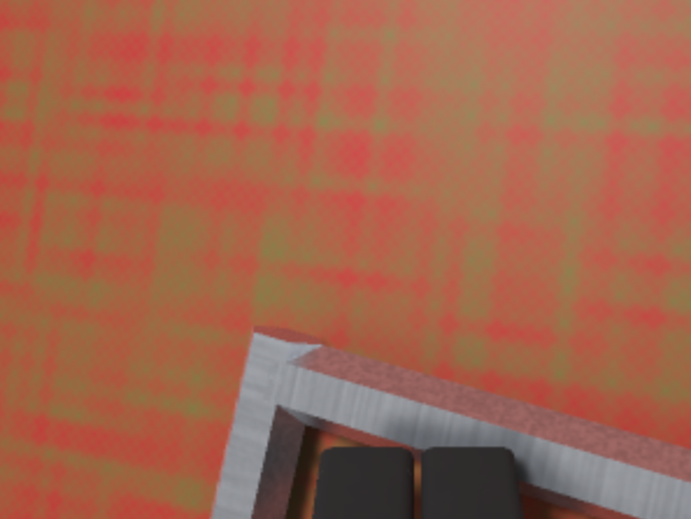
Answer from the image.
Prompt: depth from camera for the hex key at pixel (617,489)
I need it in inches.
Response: 3.3

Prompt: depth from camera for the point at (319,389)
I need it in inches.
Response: 3.8

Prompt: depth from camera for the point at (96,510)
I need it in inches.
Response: 4.5

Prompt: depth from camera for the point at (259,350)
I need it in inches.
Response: 3.9

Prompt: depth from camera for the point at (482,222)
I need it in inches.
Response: 3.8

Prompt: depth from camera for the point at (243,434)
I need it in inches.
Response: 3.9

